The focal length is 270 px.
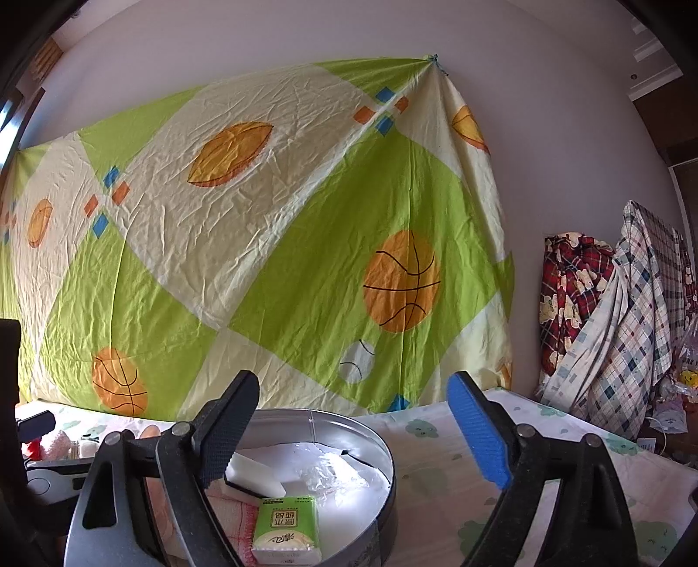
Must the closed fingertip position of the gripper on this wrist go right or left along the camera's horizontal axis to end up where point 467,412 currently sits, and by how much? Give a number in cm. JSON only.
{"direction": "right", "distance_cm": 4.5}

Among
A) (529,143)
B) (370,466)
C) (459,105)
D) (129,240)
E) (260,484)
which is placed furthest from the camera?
(529,143)

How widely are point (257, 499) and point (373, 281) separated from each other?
0.34 m

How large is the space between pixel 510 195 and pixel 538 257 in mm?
154

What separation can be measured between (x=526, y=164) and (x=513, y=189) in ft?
0.35

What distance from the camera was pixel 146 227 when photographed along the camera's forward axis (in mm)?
340

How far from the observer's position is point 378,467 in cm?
24.9

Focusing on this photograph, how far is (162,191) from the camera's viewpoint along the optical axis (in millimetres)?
344

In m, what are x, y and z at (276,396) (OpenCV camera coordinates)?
(-0.125, 0.160, 0.414)

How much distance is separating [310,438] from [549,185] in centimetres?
75.7

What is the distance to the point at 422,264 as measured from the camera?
0.44m

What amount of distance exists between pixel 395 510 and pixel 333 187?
0.43m

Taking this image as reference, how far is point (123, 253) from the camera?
1.084 feet

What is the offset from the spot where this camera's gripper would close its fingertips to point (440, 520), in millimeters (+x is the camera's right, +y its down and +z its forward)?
(78, 161, 41)

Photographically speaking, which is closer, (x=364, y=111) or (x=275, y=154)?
(x=275, y=154)

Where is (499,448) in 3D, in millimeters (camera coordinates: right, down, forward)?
(46, 46, 64)

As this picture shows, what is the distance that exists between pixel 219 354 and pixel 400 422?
12.06 inches

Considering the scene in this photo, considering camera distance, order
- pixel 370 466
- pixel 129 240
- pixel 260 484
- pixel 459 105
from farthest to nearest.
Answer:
pixel 459 105, pixel 129 240, pixel 370 466, pixel 260 484

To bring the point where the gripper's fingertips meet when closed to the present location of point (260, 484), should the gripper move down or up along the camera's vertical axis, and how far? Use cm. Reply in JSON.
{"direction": "down", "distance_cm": 13.3}

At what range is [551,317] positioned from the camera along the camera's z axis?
45.6 centimetres

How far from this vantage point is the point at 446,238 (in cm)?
43.5

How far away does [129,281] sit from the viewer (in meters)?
0.34

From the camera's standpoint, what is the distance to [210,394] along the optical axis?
1.288ft

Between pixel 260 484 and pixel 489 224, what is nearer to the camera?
pixel 260 484

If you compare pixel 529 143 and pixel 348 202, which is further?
pixel 529 143

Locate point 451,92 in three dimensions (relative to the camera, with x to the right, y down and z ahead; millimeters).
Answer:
(227, -474, 443)

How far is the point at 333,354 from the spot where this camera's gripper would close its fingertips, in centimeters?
29.7
